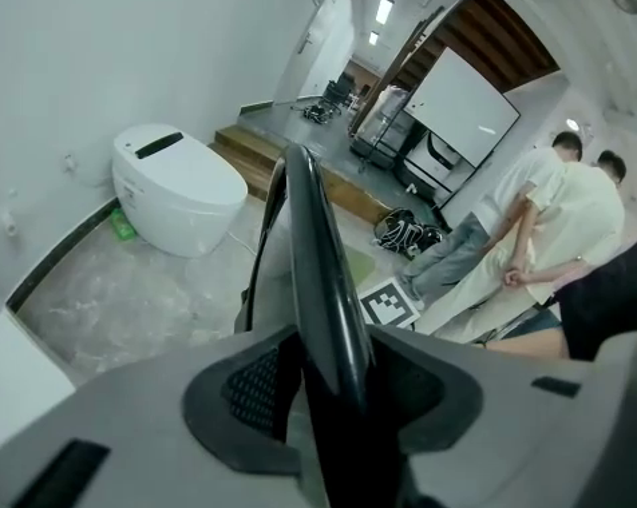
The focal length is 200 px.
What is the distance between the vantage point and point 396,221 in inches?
71.65

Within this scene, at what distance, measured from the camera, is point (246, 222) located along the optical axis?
140.5 cm

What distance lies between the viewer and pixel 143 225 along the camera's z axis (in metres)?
0.840

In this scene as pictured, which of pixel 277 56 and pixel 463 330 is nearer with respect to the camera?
pixel 463 330

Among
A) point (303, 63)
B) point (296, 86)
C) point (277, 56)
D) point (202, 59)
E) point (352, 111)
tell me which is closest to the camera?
point (202, 59)

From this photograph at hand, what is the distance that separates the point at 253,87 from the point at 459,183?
283.4 centimetres

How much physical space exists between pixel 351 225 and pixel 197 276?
1.453 meters

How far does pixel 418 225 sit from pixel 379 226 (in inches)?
15.54

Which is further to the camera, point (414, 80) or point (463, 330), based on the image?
point (414, 80)

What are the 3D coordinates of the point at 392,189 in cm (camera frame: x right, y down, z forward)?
(94.7, -81.6, 237.4)

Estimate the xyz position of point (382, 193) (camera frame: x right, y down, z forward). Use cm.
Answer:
(71.9, -68.1, 213.7)

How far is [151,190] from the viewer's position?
662 millimetres

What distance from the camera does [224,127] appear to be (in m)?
1.677

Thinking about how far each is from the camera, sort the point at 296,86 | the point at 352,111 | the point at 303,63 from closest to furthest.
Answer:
the point at 303,63
the point at 296,86
the point at 352,111

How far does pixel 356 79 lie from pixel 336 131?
11.171 feet

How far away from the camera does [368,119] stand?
2.436 m

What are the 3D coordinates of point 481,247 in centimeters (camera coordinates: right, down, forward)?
(102.7, -1.1, 106.5)

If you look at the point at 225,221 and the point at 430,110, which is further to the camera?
the point at 430,110

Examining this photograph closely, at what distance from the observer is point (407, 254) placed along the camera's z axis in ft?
6.757

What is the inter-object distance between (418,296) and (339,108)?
210.25 inches

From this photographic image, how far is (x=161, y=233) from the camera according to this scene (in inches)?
33.91

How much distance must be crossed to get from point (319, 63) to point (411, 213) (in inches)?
141.28

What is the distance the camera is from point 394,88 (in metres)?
2.039
